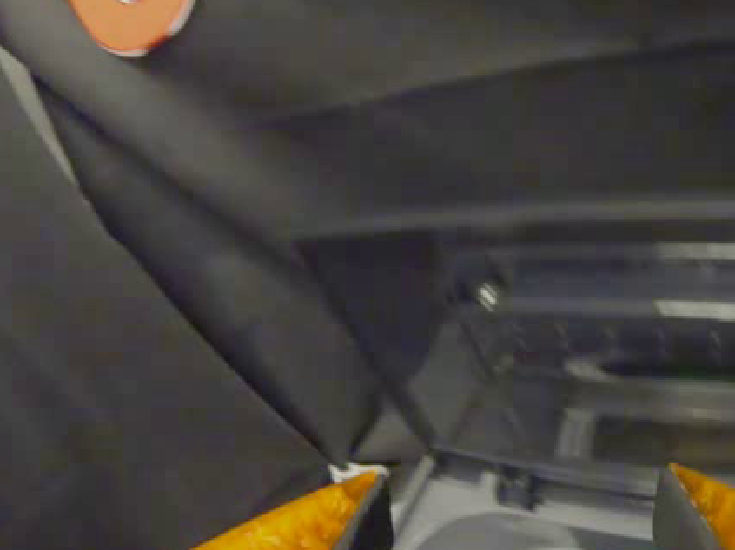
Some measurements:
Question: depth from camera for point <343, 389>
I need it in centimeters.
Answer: 110.3 centimeters.

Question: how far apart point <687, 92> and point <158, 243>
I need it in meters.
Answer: 0.828 meters.

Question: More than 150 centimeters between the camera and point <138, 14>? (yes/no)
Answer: No.

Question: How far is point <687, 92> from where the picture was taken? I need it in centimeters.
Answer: 39.3 centimeters.

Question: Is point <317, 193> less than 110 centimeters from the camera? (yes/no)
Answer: Yes.

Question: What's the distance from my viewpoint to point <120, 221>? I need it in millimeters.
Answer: 899 millimeters.

